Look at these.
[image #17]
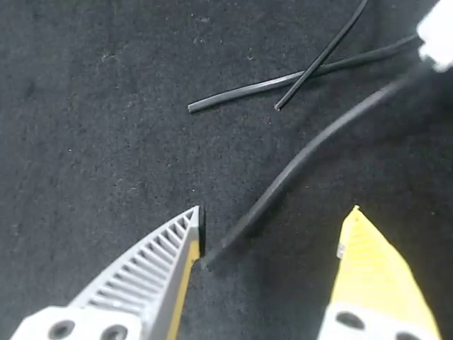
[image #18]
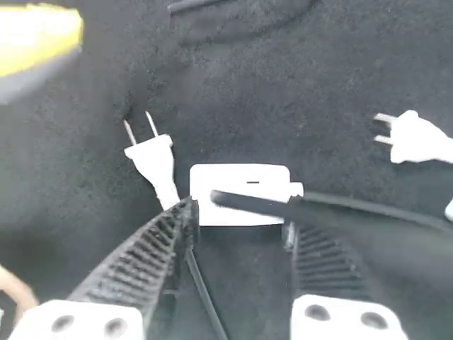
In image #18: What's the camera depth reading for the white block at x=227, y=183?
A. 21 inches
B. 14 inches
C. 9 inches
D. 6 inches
D.
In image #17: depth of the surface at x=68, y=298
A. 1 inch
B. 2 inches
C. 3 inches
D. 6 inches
D.
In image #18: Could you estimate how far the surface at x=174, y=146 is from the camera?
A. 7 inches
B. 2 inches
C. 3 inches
A.
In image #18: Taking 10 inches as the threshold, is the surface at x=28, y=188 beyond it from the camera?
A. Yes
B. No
B.
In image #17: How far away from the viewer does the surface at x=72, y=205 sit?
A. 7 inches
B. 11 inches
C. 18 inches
A.
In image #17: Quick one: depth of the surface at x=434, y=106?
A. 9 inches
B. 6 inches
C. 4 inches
B.
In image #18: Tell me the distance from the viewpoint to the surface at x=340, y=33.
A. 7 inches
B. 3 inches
A.
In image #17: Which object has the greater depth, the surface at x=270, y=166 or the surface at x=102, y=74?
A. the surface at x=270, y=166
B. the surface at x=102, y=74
B.
